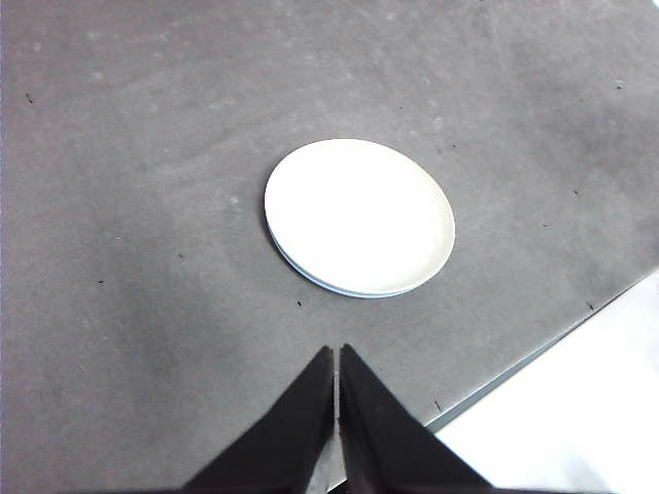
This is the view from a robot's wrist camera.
Which of the white plate @ x=359, y=216 and the surface at x=242, y=308 is at the front, depth-wise? The surface at x=242, y=308.
For my depth test, please say which of the surface at x=276, y=419 and the surface at x=463, y=263 is the farther object. The surface at x=463, y=263.
Say the depth of the surface at x=311, y=371. 10.6 centimeters.
Guess how far the blue plate @ x=309, y=277 is from the lens. 46.5 centimeters.
Say how far the blue plate @ x=309, y=277 is from the surface at x=242, y=308. 7.2 centimeters.
Find which of the surface at x=582, y=145 and the surface at x=421, y=300 lies farther from the camera. The surface at x=582, y=145.
